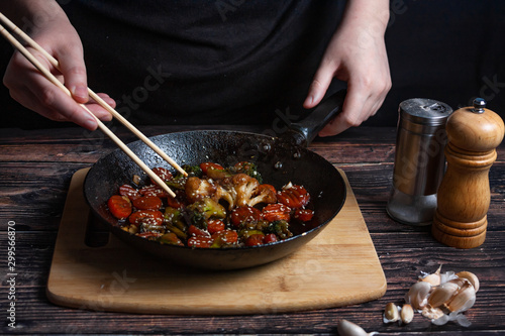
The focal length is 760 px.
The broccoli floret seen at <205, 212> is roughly 3.5 cm across.
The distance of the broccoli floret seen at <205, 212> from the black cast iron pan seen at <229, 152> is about 13.4 cm.
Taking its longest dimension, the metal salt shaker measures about 12.7 cm.
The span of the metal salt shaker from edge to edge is 5.0 cm.
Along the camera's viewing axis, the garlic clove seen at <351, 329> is 63.5 cm out.
